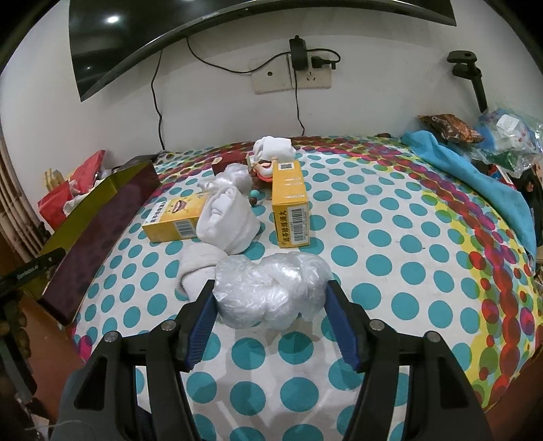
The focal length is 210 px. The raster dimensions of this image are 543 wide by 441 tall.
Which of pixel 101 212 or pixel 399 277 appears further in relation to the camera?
pixel 101 212

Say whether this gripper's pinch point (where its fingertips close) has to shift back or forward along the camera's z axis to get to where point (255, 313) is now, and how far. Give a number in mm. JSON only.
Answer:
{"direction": "back", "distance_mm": 30}

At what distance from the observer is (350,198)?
0.242 metres

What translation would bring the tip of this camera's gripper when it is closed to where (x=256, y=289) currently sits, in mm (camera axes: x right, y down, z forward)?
(-9, -6, -24)

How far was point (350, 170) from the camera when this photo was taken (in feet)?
0.965

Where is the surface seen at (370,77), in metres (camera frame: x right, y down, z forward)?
(0.214, -0.329, 0.321)

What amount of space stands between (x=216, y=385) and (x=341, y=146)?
0.424 metres

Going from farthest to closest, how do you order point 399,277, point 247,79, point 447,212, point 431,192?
point 247,79
point 431,192
point 447,212
point 399,277

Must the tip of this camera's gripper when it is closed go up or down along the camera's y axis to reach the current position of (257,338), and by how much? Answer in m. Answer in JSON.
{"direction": "down", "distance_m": 0.042}

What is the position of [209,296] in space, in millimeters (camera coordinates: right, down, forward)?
(-31, 33, 97)

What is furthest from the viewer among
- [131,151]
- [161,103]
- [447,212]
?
[131,151]

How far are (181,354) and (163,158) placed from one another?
1.933 ft

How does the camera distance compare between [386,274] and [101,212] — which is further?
[101,212]

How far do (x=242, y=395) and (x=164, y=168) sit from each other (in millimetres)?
510

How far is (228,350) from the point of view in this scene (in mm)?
131

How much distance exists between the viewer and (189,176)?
0.382 m

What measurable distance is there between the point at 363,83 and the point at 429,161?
21.8cm

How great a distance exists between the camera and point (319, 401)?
9.4cm

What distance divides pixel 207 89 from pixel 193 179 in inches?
9.78

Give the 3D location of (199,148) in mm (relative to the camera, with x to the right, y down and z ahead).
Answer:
(-196, -224, 520)

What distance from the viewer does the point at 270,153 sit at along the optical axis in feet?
1.036

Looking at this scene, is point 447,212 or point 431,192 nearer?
point 447,212

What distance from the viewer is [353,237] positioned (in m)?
0.193

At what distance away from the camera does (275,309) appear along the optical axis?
3.93 inches

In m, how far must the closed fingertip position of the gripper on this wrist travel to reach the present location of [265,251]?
0.074

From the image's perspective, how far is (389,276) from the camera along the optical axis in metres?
0.153
